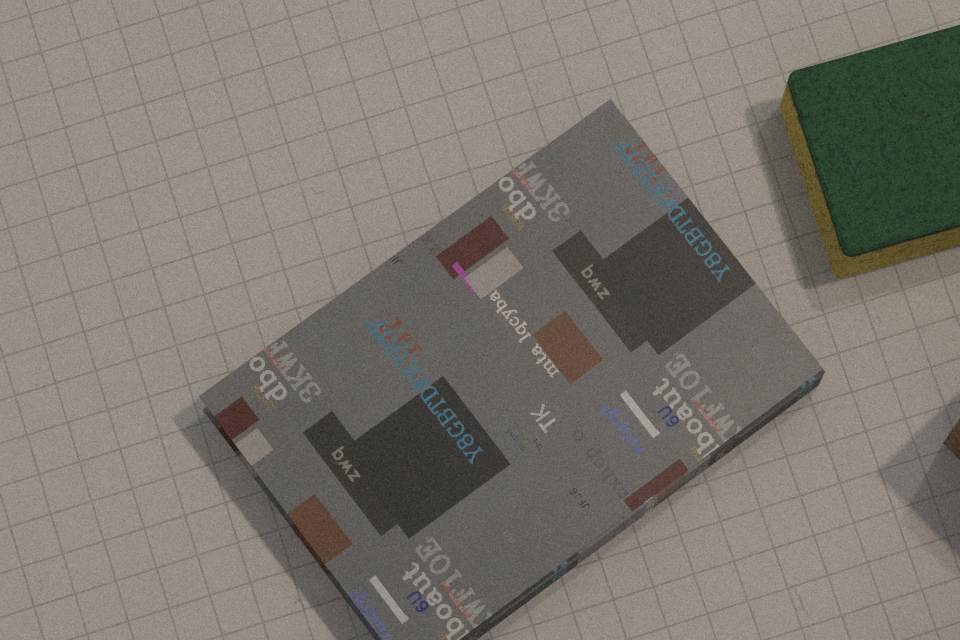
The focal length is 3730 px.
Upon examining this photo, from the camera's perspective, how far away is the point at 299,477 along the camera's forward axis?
1284 millimetres

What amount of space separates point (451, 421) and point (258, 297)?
0.088 metres

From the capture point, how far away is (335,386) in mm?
1291

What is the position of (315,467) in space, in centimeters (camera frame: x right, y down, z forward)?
(-5.7, 5.1, 128.5)

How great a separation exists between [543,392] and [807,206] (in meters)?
0.122

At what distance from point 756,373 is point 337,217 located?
16.1 cm

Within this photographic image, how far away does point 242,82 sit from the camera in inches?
52.78

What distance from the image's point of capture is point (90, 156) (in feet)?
4.375

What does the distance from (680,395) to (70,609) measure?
0.736 feet

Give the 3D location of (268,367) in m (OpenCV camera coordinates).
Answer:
(-0.073, 0.016, 1.292)

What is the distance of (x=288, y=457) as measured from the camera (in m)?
1.285

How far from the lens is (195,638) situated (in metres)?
1.294

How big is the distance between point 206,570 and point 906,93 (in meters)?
0.295

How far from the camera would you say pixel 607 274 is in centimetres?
130.2

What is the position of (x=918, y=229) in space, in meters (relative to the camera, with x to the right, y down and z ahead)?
(0.152, -0.031, 1.292)

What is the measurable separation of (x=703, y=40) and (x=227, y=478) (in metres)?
0.234

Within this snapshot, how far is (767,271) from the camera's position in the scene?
4.354ft

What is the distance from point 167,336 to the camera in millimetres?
1319
